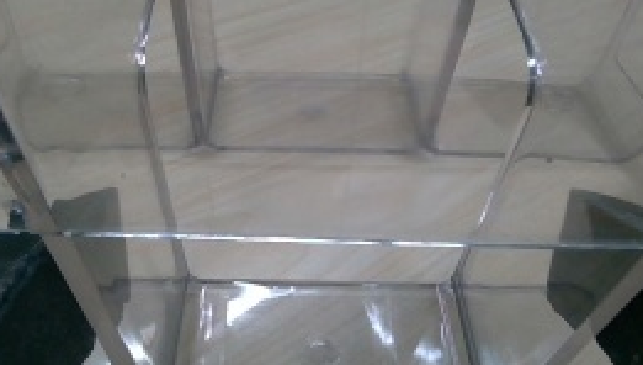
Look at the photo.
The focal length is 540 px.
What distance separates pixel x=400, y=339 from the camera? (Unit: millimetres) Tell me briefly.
152 mm.
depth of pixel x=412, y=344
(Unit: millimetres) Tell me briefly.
Depth: 150 mm.
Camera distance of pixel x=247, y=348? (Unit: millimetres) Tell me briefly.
Estimated at 148 mm.
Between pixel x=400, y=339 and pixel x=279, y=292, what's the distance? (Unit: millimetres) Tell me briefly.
Approximately 38 mm.
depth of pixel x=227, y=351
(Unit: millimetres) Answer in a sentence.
It's 146 mm away.
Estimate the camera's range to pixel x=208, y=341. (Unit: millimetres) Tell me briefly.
147 mm from the camera.
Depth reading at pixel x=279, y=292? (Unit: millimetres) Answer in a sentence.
It's roughly 162 mm from the lens.
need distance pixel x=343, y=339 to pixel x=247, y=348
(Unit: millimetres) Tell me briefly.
About 27 mm.
